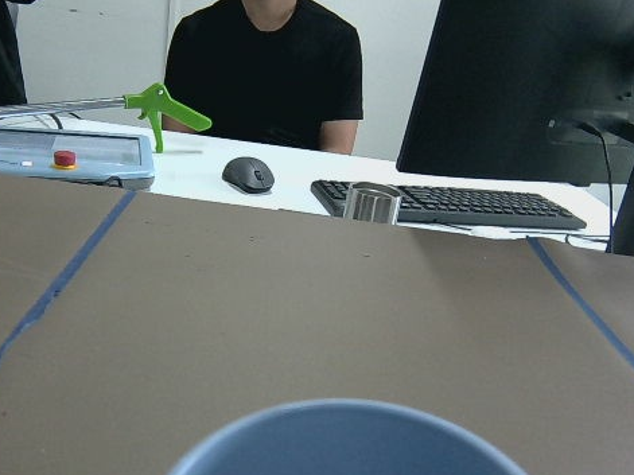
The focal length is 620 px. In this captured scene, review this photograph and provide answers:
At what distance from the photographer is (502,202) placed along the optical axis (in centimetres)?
107.1

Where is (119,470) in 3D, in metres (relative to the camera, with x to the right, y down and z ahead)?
(-0.087, 0.103, 0.268)

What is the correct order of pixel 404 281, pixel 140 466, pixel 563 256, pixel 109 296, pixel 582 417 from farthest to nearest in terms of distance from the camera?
pixel 563 256
pixel 404 281
pixel 109 296
pixel 582 417
pixel 140 466

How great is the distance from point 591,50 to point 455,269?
1.075 feet

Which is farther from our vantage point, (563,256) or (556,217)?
(556,217)

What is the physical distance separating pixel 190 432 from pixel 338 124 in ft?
3.992

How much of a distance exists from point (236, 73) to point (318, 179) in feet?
1.512

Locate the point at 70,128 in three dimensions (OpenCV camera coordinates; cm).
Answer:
(-44.1, -19.6, 109.9)

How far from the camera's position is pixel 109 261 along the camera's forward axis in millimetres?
456

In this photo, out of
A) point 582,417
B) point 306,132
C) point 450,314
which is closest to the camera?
point 582,417

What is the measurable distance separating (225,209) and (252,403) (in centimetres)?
29.5

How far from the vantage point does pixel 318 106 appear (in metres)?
1.445

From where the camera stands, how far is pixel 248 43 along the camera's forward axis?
1.415 meters

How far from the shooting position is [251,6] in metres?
1.422

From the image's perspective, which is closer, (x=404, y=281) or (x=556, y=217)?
(x=404, y=281)

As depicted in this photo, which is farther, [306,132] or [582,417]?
[306,132]

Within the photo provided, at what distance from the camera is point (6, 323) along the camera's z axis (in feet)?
1.177

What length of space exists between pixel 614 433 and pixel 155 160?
0.863 meters

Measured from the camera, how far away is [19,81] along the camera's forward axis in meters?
1.595

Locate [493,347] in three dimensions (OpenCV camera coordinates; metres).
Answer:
(0.120, 0.075, 0.429)

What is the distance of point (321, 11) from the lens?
1.460m

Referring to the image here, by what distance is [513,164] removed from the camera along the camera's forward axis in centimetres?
72.7

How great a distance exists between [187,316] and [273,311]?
0.199 feet
